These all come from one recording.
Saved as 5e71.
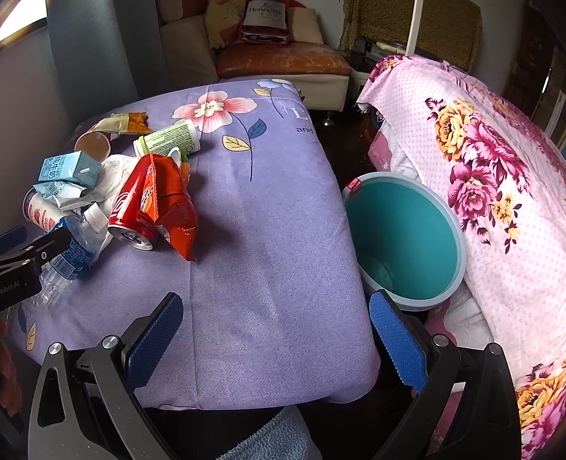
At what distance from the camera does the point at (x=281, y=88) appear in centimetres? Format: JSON {"estimate_cm": 42}
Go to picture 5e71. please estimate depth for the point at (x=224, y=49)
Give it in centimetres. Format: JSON {"estimate_cm": 91}
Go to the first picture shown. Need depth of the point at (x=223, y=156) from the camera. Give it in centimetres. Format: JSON {"estimate_cm": 29}
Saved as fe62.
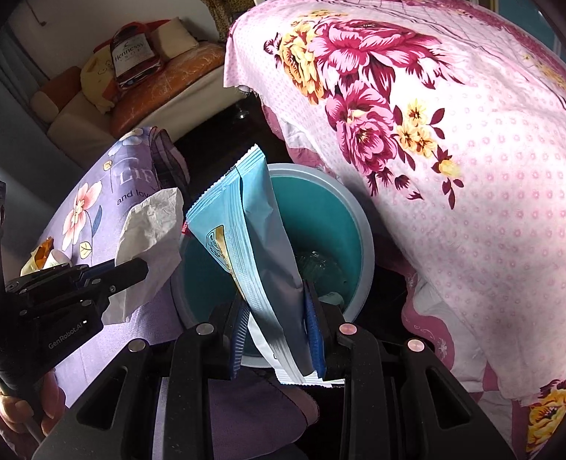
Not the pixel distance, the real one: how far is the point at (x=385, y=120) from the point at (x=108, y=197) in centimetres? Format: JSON {"estimate_cm": 40}
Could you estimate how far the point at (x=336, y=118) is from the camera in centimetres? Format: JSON {"estimate_cm": 26}
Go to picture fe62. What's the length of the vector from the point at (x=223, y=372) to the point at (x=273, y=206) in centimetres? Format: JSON {"estimate_cm": 8}
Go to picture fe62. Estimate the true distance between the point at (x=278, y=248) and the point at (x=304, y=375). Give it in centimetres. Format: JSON {"estimate_cm": 7}
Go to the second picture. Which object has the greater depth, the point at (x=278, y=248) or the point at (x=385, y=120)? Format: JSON {"estimate": "point at (x=385, y=120)"}
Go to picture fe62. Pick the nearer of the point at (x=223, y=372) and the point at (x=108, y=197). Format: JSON {"estimate": "point at (x=223, y=372)"}
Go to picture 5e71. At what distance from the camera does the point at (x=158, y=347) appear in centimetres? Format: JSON {"estimate_cm": 8}
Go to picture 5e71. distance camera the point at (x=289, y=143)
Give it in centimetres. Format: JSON {"estimate_cm": 31}
